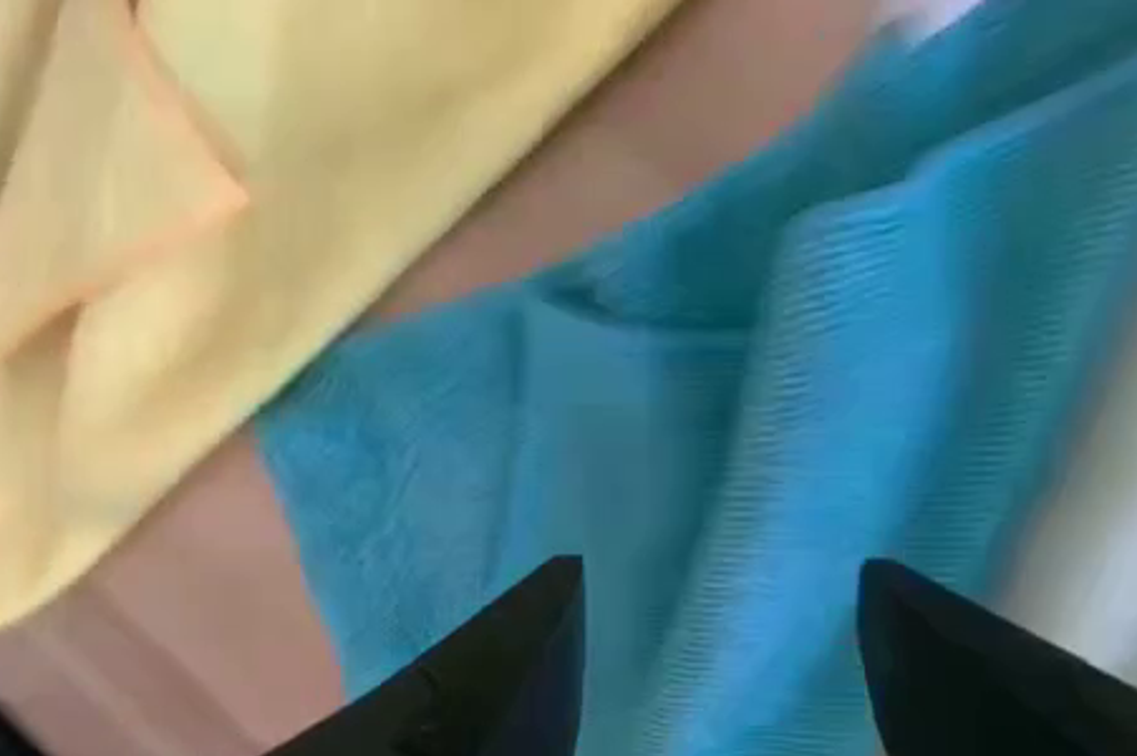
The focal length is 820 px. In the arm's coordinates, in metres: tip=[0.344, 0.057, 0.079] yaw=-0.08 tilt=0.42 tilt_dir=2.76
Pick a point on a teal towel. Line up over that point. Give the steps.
Teal towel: pixel (755, 401)
Where the gripper would land: (837, 479)
Error right in the image ≈ -0.016 m
Error up in the image ≈ 0.015 m
Image right, in the arm's axes = (cos(yaw), sin(yaw)) = (cos(-0.08), sin(-0.08)) = (0.997, -0.080)
Image up, in the arm's axes = (-sin(yaw), cos(yaw)) = (0.080, 0.997)
Move = error right × image right + error up × image up = -0.016 × (0.997, -0.080) + 0.015 × (0.080, 0.997) = (-0.015, 0.016) m
Target = tip + move = (0.344, 0.057) + (-0.015, 0.016) = (0.329, 0.073) m
Length of the move = √((-0.015)² + 0.016²) = 0.022 m
Lined up already (within 0.02 m)? 0.022 ≥ 0.02, so no
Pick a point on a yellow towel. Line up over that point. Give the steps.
Yellow towel: pixel (200, 160)
Where the gripper would land: (837, 479)
Error right in the image ≈ -0.166 m
Error up in the image ≈ 0.067 m
Image right, in the arm's axes = (cos(yaw), sin(yaw)) = (cos(-0.08), sin(-0.08)) = (0.997, -0.080)
Image up, in the arm's axes = (-sin(yaw), cos(yaw)) = (0.080, 0.997)
Move = error right × image right + error up × image up = -0.166 × (0.997, -0.080) + 0.067 × (0.080, 0.997) = (-0.160, 0.080) m
Target = tip + move = (0.344, 0.057) + (-0.160, 0.080) = (0.184, 0.137) m
Length of the move = √((-0.160)² + 0.080²) = 0.179 m
Lined up already (within 0.02 m)? 0.179 ≥ 0.02, so no
